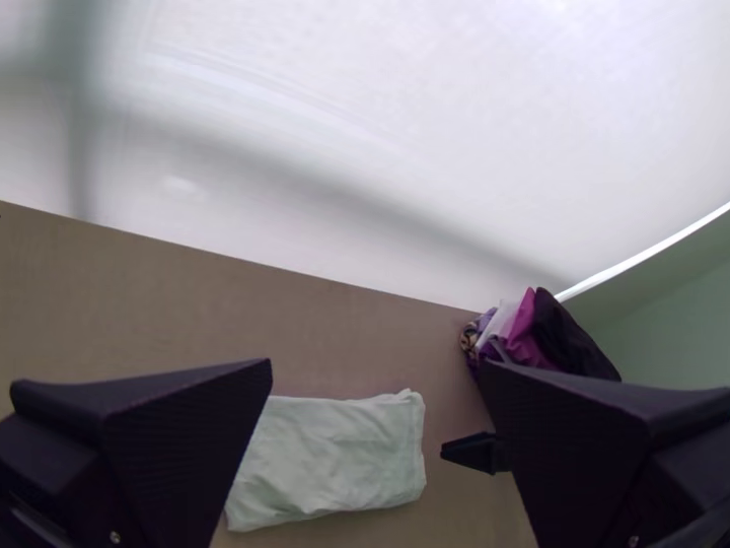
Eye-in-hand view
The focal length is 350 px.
The camera is separated from the point at <443, 439> by 57.9 centimeters.
The point at <574, 50> is at a depth of 30.0 centimeters.
In terms of distance to the camera, between the point at <658, 303> and the point at <468, 146> the larger belongs to the point at <658, 303>.
Along the camera's viewing axis, the point at <292, 120> is 39.2 centimeters out.
The point at <209, 322> lies at roughly 43.2 centimeters from the camera.
The scene depth at the point at <450, 122> is 41.7 centimeters.
The Euclidean distance from the point at <450, 122> to the point at <658, 303> measures 165.6 centimeters.
